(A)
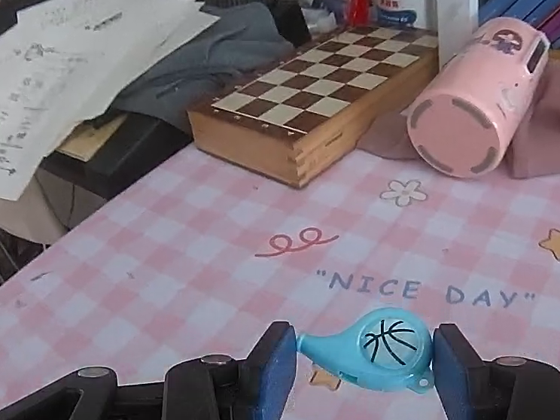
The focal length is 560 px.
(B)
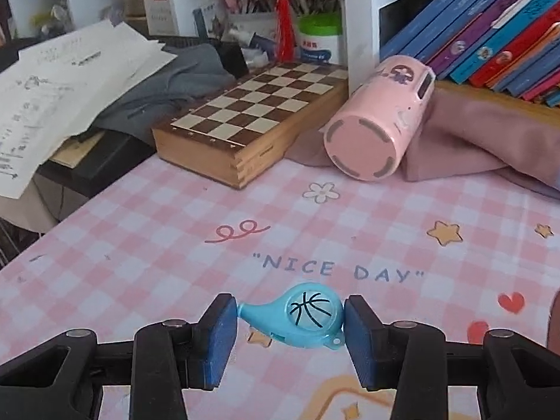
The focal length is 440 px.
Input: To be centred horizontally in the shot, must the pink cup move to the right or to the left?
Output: Left.
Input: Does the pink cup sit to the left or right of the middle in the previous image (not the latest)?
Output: Right.
